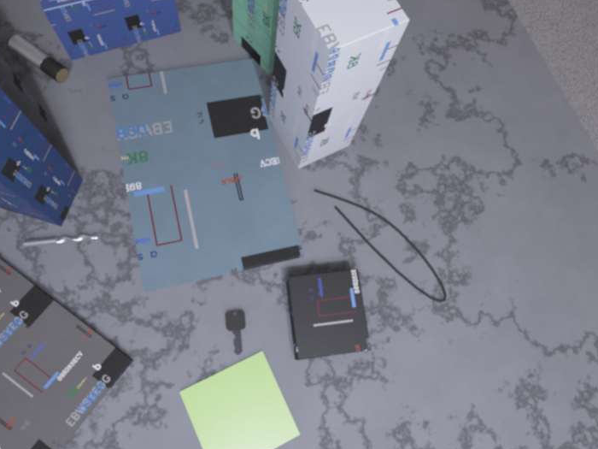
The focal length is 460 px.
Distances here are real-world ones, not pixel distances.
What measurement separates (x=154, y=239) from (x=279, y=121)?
0.18m

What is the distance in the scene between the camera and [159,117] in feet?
1.66

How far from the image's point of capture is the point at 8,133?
34.8cm

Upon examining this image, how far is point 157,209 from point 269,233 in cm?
11.8

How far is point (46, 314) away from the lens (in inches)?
17.26

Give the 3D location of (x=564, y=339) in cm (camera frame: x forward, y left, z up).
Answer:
(49.8, -29.1, -12.6)

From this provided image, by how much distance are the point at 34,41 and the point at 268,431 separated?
0.49m

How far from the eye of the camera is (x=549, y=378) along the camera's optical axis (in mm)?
484

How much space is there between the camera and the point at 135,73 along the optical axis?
53.1 centimetres

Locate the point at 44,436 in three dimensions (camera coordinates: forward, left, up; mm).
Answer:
(409, 226, -188)

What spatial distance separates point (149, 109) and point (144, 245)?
0.15 metres

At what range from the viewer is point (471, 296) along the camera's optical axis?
0.50m

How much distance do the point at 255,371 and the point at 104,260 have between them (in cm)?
18.9

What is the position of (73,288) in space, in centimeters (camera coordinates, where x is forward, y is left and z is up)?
(45.7, 22.2, -6.3)

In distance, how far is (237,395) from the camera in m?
0.44

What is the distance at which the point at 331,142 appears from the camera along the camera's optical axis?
494 mm

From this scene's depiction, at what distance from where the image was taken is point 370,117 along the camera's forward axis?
0.55 metres
